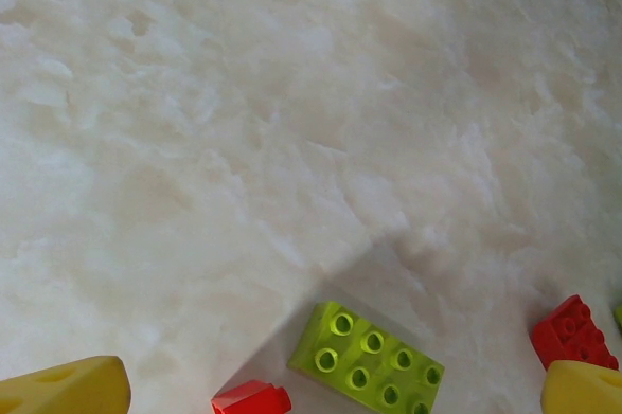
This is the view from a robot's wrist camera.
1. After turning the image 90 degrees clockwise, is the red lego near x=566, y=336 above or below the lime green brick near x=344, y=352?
below
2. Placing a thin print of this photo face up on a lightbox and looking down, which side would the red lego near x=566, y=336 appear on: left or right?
right
